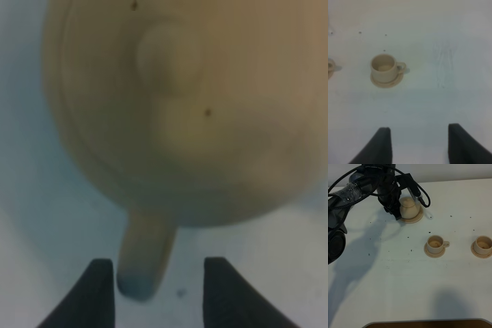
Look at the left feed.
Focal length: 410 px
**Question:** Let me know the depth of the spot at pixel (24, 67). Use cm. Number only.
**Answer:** 18.2

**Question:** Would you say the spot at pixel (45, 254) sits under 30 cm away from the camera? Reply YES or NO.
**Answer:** YES.

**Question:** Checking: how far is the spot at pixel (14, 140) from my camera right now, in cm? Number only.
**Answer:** 19.2

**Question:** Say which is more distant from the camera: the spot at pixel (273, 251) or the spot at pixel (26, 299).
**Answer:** spot at pixel (26, 299)

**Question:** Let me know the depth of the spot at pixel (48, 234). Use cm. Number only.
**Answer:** 19.7

